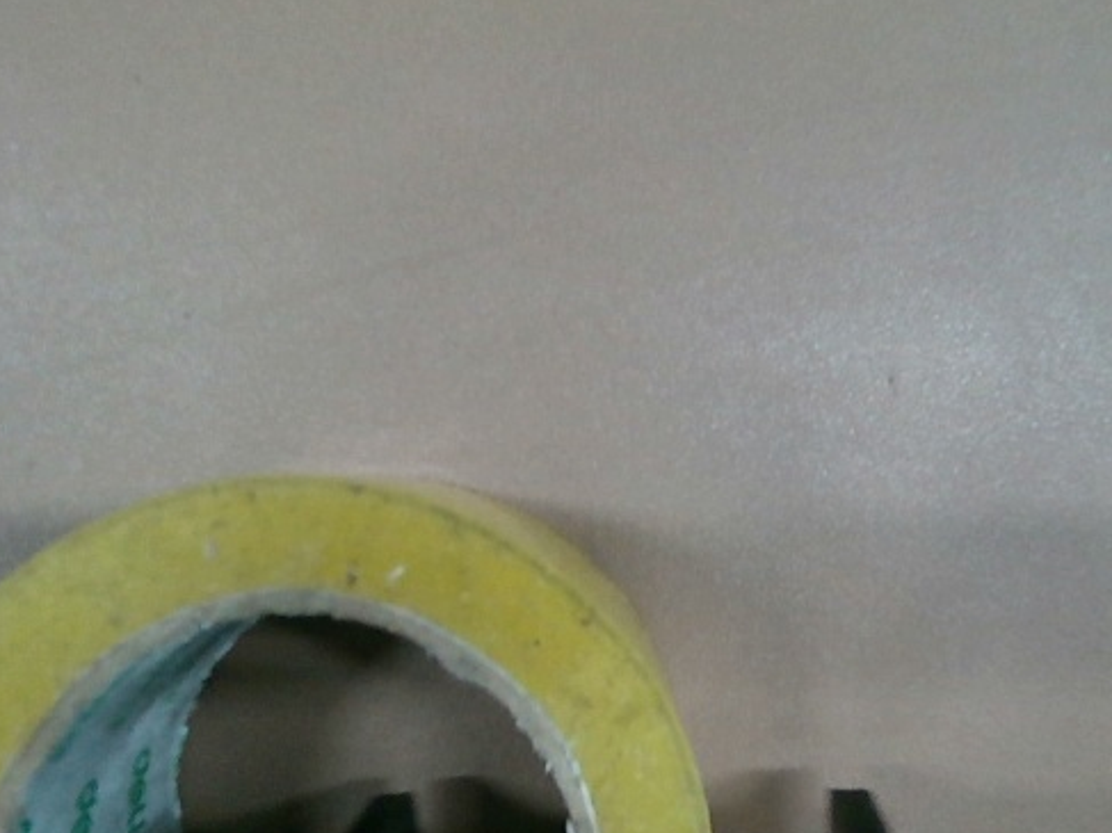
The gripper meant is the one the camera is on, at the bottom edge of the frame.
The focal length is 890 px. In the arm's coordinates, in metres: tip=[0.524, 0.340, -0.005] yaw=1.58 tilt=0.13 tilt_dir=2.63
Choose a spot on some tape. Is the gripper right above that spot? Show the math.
Tape: pixel (78, 667)
Going straight down, the gripper lands at: (623, 822)
Offset right in the image: about -0.064 m
Offset up in the image: about 0.042 m
Image right, in the arm's axes = (cos(yaw), sin(yaw)) = (cos(1.58), sin(1.58)) = (-0.009, 1.000)
Image up, in the arm's axes = (-sin(yaw), cos(yaw)) = (-1.000, -0.009)
Move = offset right * image right + offset up * image up = -0.064 * (-0.009, 1.000) + 0.042 * (-1.000, -0.009) = (-0.041, -0.064) m
Goal = tip + move = (0.524, 0.340) + (-0.041, -0.064) = (0.483, 0.276) m
Distance to move = sqrt((-0.041)^2 + (-0.064)^2) = 0.076 m
Lined up (within 0.02 m)? 0.076 >= 0.02, so no
